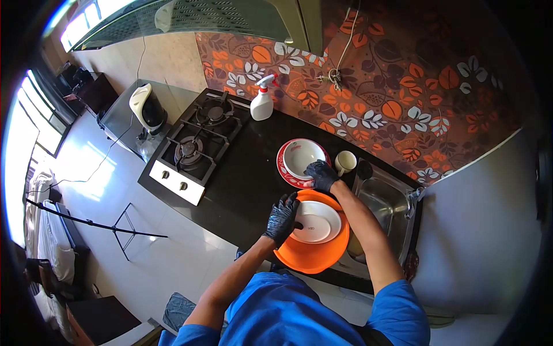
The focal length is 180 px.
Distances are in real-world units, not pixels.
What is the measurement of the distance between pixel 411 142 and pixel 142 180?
1.207 metres

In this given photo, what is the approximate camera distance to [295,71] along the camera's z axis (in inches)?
22.65

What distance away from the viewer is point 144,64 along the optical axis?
771 mm

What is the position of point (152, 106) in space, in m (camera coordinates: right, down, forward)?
(-0.680, -0.398, 0.728)

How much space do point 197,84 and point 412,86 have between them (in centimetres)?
103.7

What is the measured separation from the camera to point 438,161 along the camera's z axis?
56.0cm

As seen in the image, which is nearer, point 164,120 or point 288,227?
point 288,227

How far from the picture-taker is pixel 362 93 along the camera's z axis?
1.729 ft

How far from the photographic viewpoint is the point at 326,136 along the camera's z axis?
2.714 feet

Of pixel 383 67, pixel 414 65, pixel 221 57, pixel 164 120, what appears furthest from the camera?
pixel 164 120

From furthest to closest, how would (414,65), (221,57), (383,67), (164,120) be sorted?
(164,120) → (221,57) → (383,67) → (414,65)

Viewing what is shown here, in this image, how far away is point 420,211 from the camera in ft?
2.308

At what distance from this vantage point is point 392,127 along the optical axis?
0.584m

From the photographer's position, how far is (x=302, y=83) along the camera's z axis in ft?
2.013

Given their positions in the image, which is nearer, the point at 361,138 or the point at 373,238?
the point at 373,238

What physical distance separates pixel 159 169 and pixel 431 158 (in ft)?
4.005

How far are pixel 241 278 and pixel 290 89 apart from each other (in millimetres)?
689

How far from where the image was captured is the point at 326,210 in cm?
50.7

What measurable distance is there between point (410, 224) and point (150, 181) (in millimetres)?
1228

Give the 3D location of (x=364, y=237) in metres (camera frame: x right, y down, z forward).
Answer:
(0.203, 0.137, 0.365)

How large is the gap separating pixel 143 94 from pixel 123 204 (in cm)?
129.8

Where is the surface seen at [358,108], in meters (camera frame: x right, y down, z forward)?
(0.313, -0.273, 0.596)

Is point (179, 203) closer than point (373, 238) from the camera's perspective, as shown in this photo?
No
